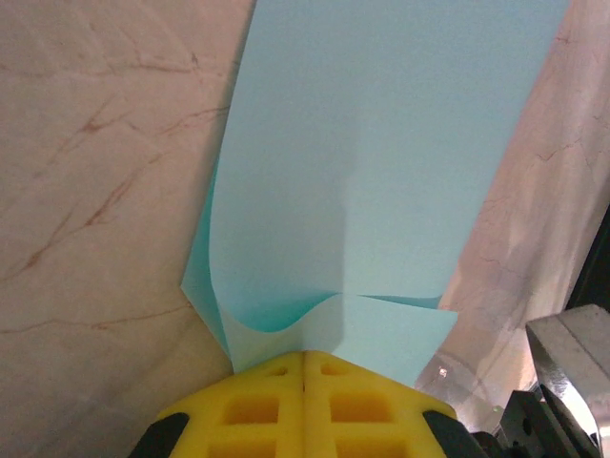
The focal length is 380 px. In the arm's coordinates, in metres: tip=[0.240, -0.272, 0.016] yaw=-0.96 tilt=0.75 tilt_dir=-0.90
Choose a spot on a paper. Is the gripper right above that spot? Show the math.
Paper: pixel (374, 116)
Spot straight below the gripper: (296, 367)
Error right in the picture: about 0.023 m
Error up in the picture: about 0.059 m
Picture right, in the arm's axes = (cos(yaw), sin(yaw)) = (cos(-0.96), sin(-0.96)) = (0.574, -0.819)
Picture up, in the arm's axes = (-sin(yaw), cos(yaw)) = (0.819, 0.574)
Move = error right * picture right + error up * picture up = 0.023 * (0.574, -0.819) + 0.059 * (0.819, 0.574) = (0.062, 0.015) m
Target = tip + move = (0.240, -0.272) + (0.062, 0.015) = (0.302, -0.257) m
Distance to move = sqrt(0.062^2 + 0.015^2) = 0.064 m
Lined up (within 0.02 m)? 0.064 >= 0.02, so no
